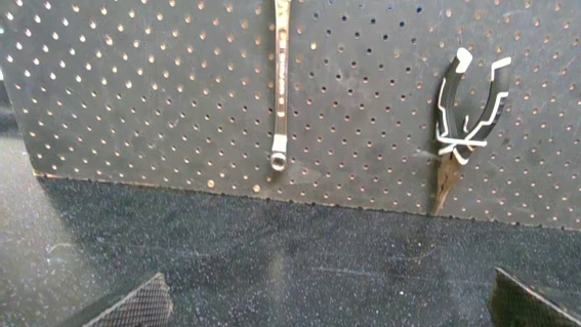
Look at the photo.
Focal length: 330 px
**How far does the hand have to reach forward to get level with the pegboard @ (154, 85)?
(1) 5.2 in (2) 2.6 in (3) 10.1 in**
3

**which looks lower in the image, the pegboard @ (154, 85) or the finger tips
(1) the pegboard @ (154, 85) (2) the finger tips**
2

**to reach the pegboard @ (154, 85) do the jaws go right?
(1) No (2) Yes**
1

